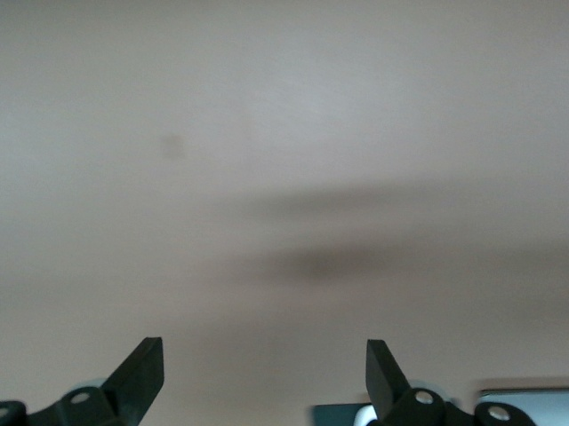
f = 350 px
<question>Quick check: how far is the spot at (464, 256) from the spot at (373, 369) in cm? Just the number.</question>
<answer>34.9</answer>
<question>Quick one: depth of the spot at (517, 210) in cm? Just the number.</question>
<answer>41.1</answer>
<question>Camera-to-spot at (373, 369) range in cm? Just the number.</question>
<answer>13.4</answer>
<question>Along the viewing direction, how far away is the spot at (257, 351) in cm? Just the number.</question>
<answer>48.1</answer>
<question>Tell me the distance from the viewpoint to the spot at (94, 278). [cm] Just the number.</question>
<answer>47.9</answer>
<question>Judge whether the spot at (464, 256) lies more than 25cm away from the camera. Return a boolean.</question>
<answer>true</answer>
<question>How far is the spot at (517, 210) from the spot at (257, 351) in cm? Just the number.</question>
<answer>38.1</answer>
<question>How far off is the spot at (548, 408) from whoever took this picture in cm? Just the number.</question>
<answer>45.3</answer>
